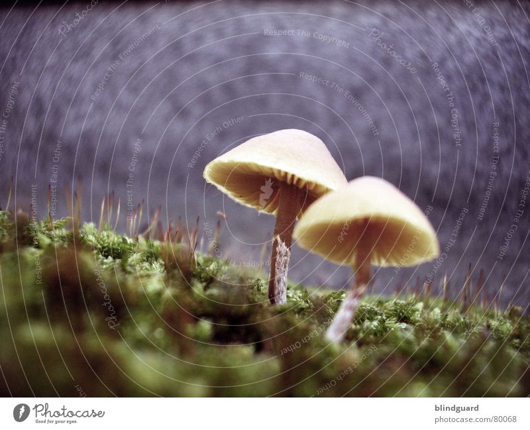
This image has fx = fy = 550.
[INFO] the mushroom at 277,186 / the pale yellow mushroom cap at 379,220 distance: 2 cm
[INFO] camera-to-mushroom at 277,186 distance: 10 cm
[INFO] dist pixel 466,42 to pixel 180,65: 5 cm
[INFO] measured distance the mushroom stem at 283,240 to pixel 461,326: 3 cm
